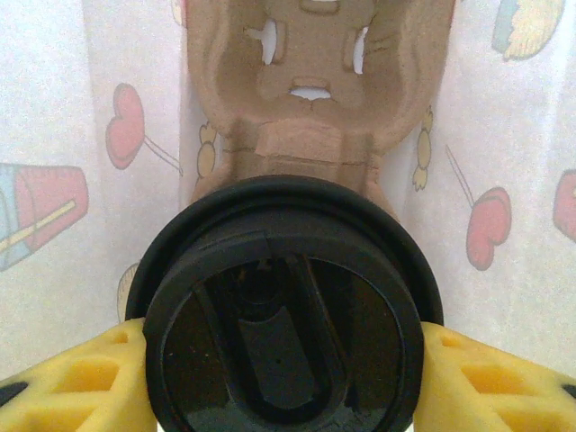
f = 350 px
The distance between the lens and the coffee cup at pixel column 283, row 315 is 8.0 cm.
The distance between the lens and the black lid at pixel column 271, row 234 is 7.7 cm.
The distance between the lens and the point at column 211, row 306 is 7.8 cm.
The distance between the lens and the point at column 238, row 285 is 7.9 cm.
